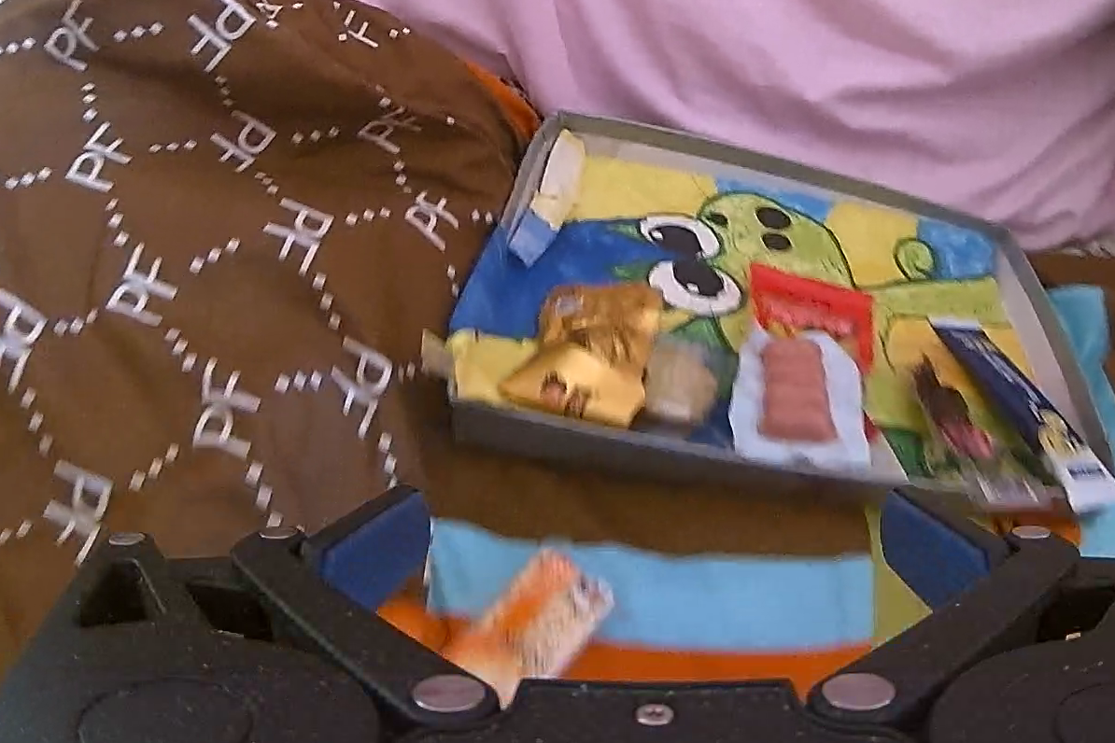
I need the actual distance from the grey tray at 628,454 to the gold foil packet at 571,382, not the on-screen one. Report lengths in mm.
About 39 mm

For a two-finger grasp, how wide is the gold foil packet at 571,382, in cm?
About 3.0 cm

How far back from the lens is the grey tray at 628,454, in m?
About 0.290 m

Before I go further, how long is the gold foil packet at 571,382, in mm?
About 57 mm

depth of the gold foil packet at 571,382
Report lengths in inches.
About 11.6 in

